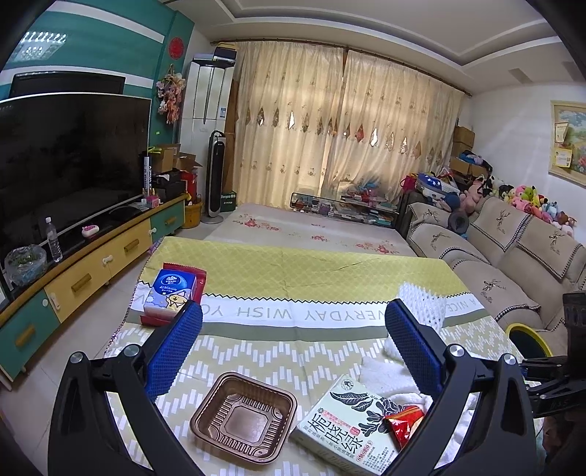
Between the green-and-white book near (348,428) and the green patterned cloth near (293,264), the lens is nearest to the green-and-white book.
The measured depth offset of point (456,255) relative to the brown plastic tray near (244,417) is 1.16 m.
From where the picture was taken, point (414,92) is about 2.06 m away.
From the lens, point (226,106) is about 2.09 m away.
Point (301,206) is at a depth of 2.60 m.
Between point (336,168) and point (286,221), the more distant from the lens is point (336,168).
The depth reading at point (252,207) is 2.49 m.
